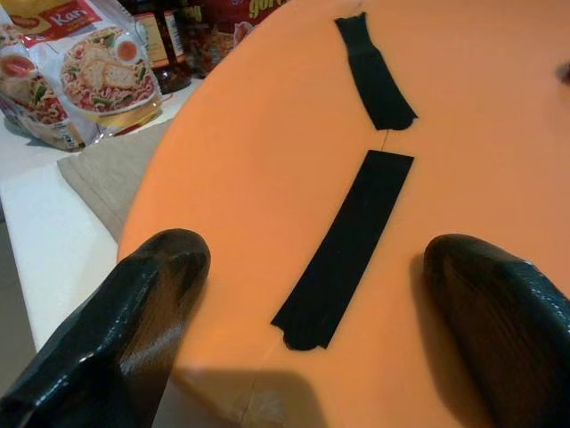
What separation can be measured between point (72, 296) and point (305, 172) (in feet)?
0.338

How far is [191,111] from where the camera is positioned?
0.540 feet

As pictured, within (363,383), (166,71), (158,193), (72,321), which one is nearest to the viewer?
(72,321)

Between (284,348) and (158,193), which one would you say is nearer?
(284,348)

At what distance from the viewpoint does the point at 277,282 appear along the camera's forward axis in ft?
0.353

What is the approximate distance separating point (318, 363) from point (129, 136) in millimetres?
235

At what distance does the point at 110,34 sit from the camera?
0.262 m

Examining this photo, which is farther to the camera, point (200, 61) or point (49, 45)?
point (200, 61)

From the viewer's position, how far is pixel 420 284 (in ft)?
0.334

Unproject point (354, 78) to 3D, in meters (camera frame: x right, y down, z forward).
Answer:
(0.030, -0.060, 0.158)

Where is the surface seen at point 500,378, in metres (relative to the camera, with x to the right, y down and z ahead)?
(0.041, 0.032, 0.069)

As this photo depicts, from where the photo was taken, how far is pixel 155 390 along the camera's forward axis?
0.231 feet

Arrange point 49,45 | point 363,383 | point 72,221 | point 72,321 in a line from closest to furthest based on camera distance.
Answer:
point 72,321, point 363,383, point 72,221, point 49,45

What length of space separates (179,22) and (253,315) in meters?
0.341

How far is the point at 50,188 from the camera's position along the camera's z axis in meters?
0.221

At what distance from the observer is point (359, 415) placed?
80 millimetres

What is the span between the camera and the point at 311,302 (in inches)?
4.00

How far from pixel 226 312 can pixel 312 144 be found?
0.240 feet

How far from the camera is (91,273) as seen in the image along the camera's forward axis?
149mm

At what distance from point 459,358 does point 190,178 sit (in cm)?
10.5

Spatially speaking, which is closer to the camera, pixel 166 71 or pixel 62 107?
pixel 62 107

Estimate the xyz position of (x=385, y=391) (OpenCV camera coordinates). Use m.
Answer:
(0.023, 0.041, 0.083)

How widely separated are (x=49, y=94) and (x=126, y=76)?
55 millimetres
